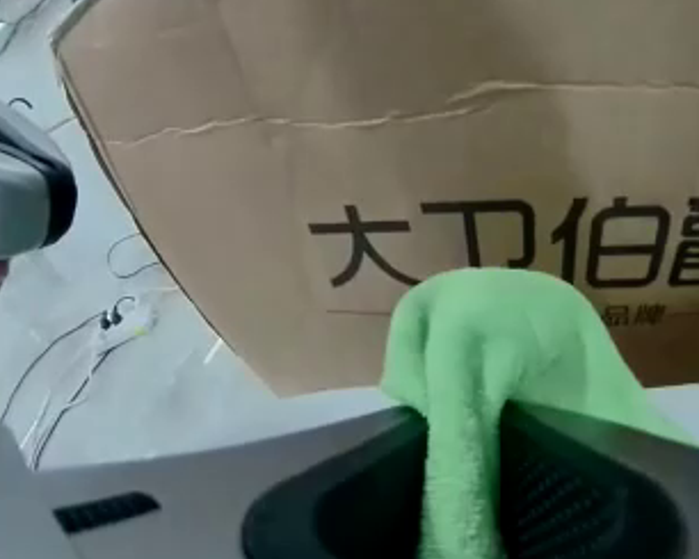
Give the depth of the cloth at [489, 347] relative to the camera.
Approx. 3.8 inches
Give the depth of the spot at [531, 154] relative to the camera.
Approx. 6.4 inches
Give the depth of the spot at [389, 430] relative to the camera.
Approx. 3.6 inches
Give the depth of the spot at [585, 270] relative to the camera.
Approx. 7.6 inches
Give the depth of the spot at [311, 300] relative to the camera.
Approx. 12.8 inches
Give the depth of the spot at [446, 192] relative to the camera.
Approx. 7.9 inches
